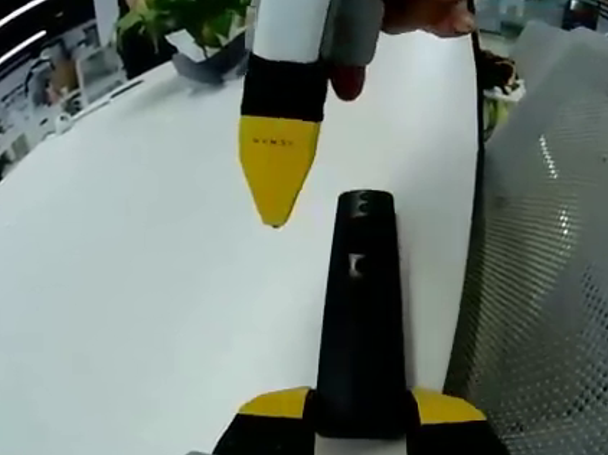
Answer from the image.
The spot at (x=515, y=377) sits 11 cm from the camera.
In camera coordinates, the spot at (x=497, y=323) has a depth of 14 cm.
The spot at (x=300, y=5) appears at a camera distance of 7 cm.
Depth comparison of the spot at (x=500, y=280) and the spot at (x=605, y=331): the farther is the spot at (x=500, y=280).
